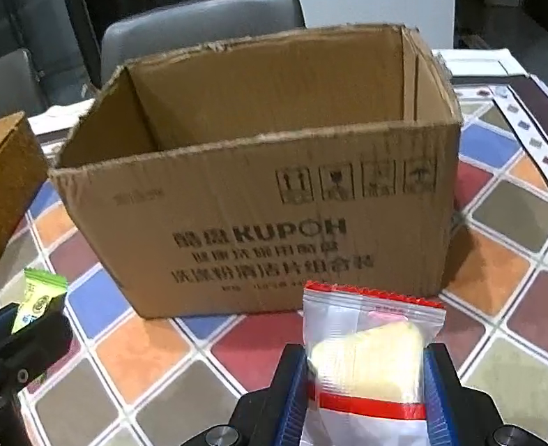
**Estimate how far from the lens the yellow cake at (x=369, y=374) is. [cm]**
11 cm or so.

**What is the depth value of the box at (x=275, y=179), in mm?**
214 mm from the camera.

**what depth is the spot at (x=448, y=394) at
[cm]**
8 cm from the camera.

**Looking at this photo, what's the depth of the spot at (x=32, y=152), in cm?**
Looks like 50 cm.

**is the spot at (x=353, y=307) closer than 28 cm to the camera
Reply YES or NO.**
YES

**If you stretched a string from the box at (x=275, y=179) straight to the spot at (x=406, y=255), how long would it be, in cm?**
Just about 10 cm.

